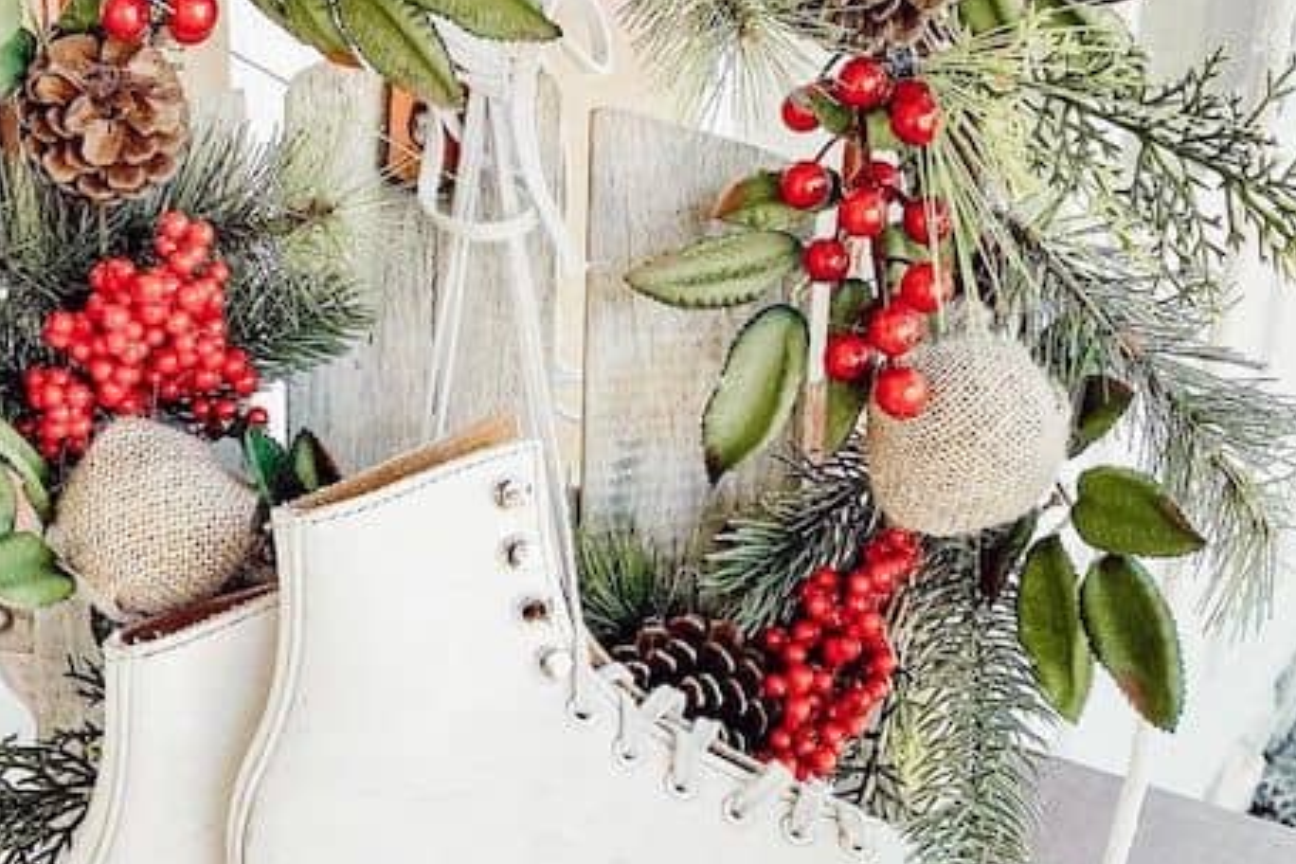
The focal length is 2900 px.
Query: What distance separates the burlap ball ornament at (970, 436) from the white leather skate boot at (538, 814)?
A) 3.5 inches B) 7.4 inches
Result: B) 7.4 inches
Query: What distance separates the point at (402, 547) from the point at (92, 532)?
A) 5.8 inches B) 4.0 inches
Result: B) 4.0 inches
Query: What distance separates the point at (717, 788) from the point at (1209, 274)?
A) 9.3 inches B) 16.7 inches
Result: A) 9.3 inches
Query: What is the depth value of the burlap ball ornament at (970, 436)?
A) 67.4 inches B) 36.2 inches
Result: B) 36.2 inches
